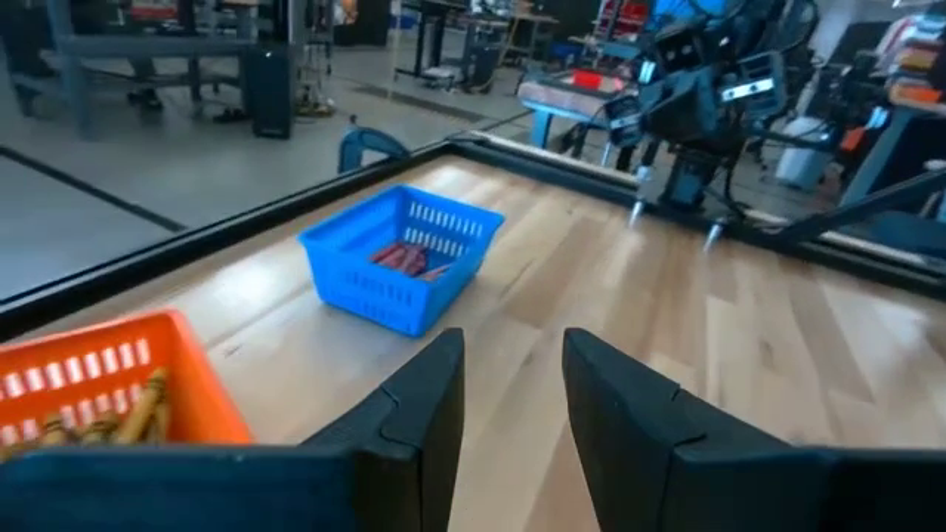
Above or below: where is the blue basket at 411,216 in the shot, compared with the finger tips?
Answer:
above
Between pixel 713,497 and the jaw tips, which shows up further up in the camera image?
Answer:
the jaw tips
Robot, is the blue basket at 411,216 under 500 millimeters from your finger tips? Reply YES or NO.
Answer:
YES
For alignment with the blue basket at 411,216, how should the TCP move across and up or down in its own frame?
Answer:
left by 74 millimeters, then down by 55 millimeters
